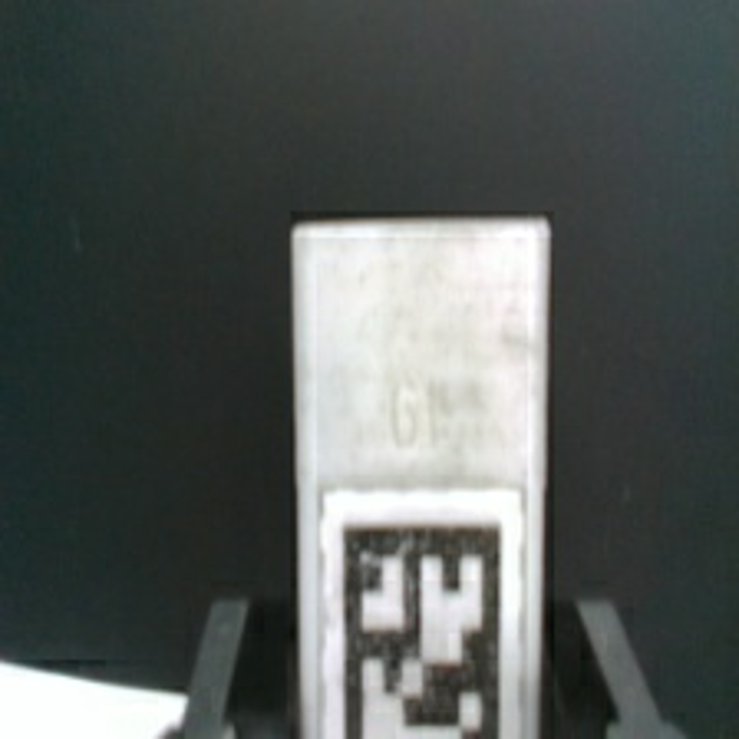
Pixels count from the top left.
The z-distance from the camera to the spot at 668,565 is 4.2 in.
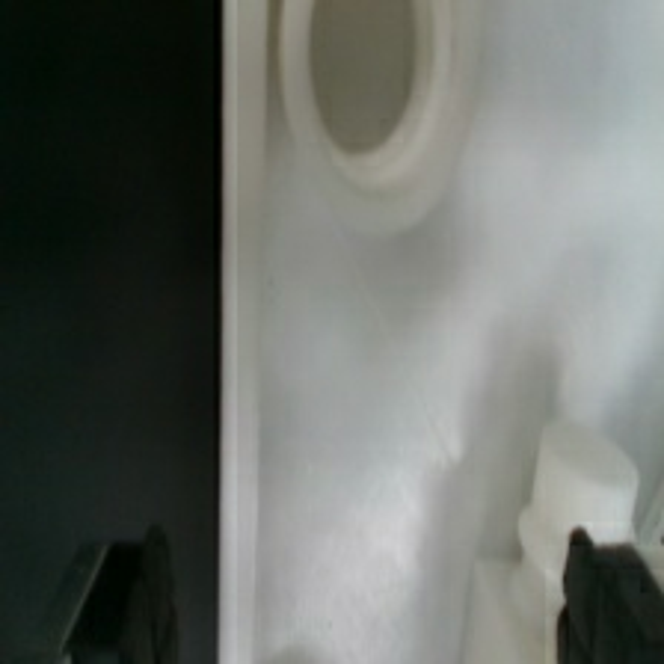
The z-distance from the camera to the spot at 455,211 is 4.5 in.
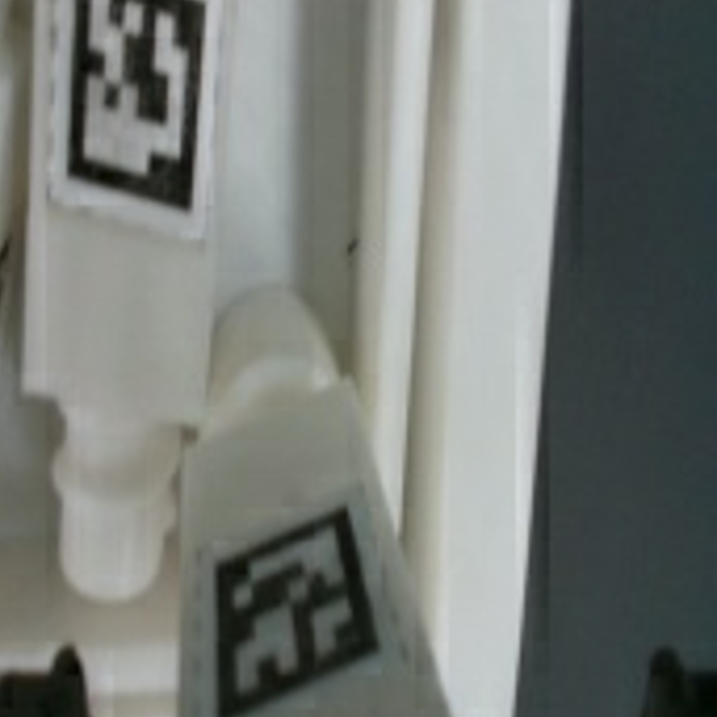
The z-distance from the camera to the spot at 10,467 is 5.6 in.
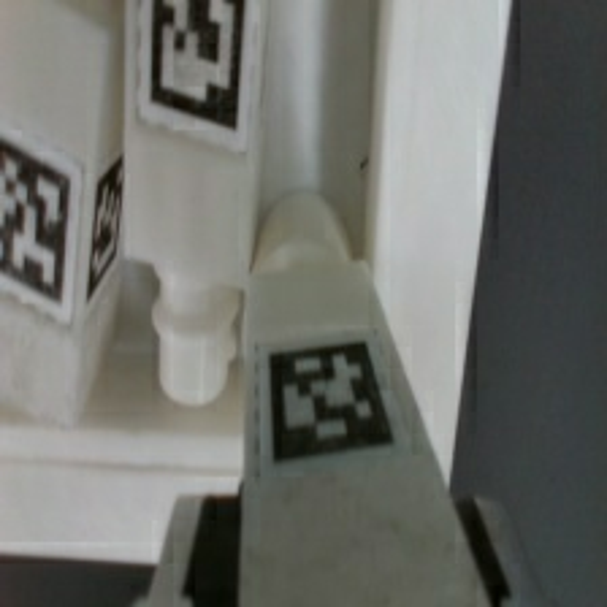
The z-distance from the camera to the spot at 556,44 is 5.0 in.
